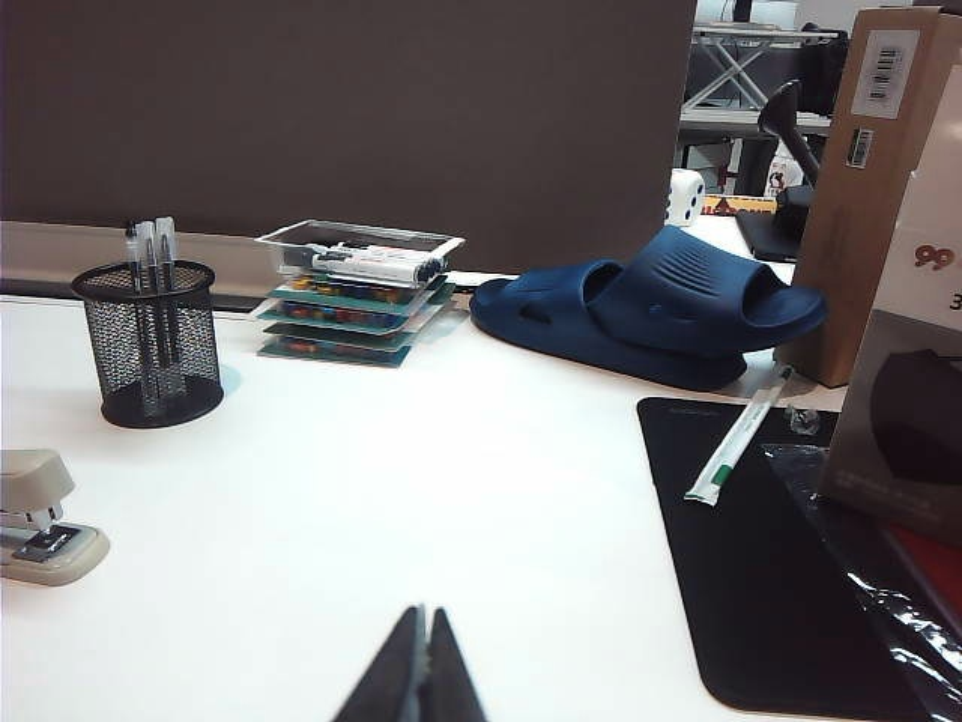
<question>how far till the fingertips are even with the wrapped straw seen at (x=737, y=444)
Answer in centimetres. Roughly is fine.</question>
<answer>31</answer>
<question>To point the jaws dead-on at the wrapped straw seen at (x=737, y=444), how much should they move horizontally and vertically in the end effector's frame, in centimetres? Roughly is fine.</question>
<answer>17 to the right and 22 down</answer>
